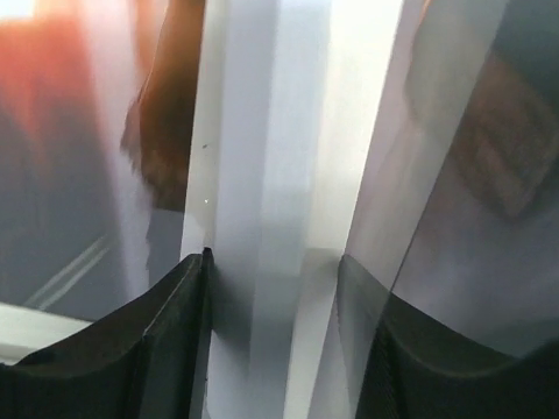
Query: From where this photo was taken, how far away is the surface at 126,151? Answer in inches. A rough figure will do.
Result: About 6 inches from the camera.
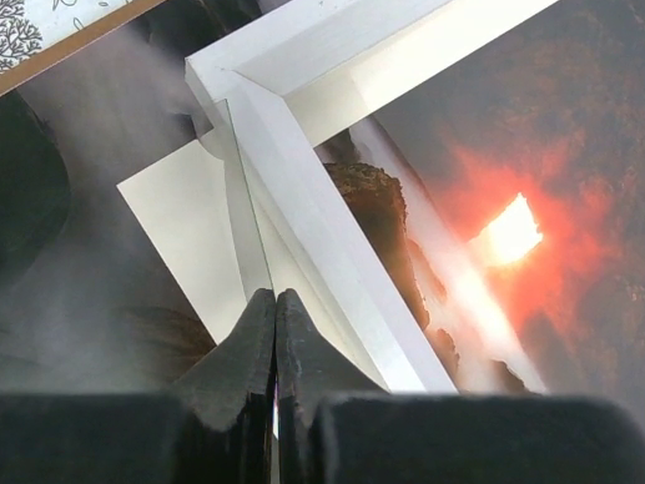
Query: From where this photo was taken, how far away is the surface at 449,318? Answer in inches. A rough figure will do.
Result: About 9 inches from the camera.
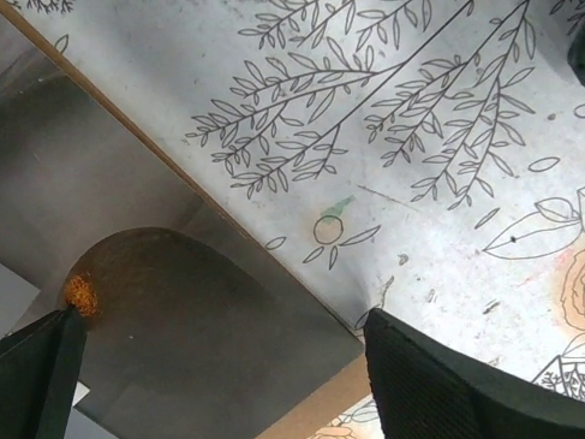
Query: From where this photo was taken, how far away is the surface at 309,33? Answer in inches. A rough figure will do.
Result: About 5 inches from the camera.
